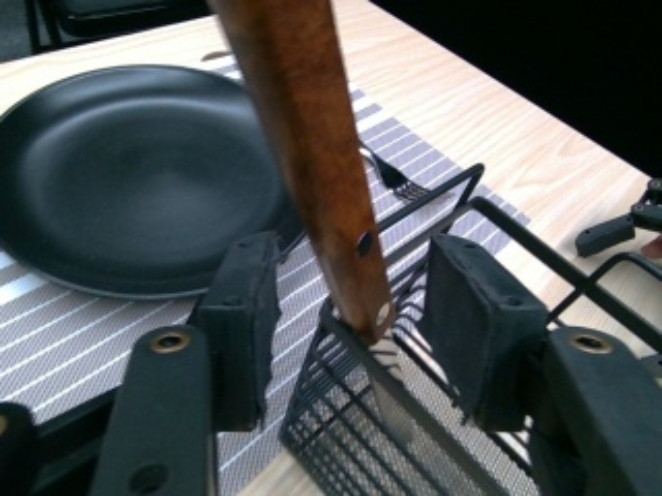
Q1. what depth is the spot at pixel (516, 354) at
[a] 3.0 in
[b] 1.5 in
[c] 0.7 in
[d] 0.4 in
A1. a

Q2. Quick one: depth of the spot at pixel (251, 174)?
[a] 20.9 in
[b] 12.4 in
A2. b

Q3. Along the viewing direction, how far away is the spot at pixel (96, 73)?
[a] 12.5 in
[b] 5.7 in
A3. a

Q4. What's the depth to the spot at pixel (69, 317)?
[a] 42.6 in
[b] 19.8 in
[c] 9.2 in
[d] 91.9 in
A4. c

Q5. Find the depth of the spot at pixel (147, 348).
[a] 1.4 in
[b] 2.6 in
A5. b

Q6. If I drew a straight line from the spot at pixel (48, 288) to the spot at pixel (648, 428), how long would it be?
[a] 10.6 in
[b] 7.1 in
[c] 15.8 in
A6. a

Q7. For this image, is the camera closer to the spot at pixel (648, 428) or not, when compared with the spot at pixel (48, 288)?
[a] No
[b] Yes
A7. b

